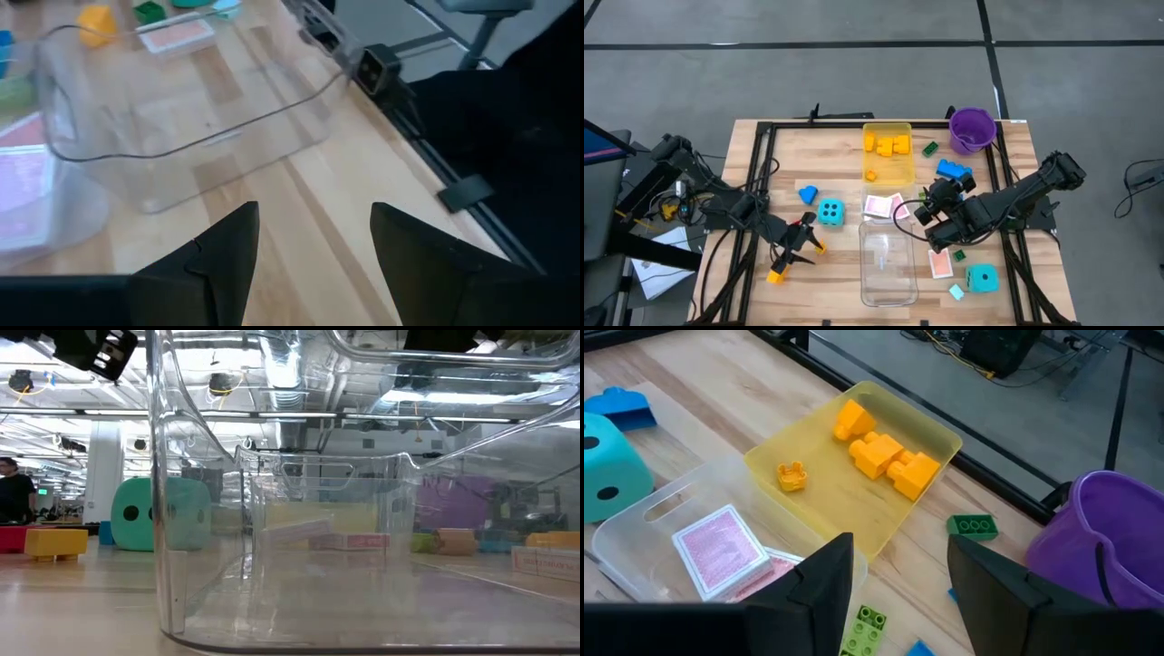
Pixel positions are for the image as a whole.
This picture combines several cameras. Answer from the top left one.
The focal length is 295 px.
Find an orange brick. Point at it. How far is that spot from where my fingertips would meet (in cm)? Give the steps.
Where the fingertips would meet: pixel (318, 217), depth ≈ 11.0 cm
Orange brick: pixel (95, 21), depth ≈ 40.0 cm
Ahead = object depth - fingertip depth = 40.0 - 11.0 = 29.0 cm
Right of the fingertips ≈ -28.0 cm
Down from the fingertips ≈ -21.7 cm
Total distance = sqrt(ahead^2 + right^2 + down^2) = sqrt(29.0^2 + (-28.0)^2 + (-21.7)^2) = 45.8 cm
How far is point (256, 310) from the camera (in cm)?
23.5
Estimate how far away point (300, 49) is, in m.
0.425
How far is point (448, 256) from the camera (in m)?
0.066
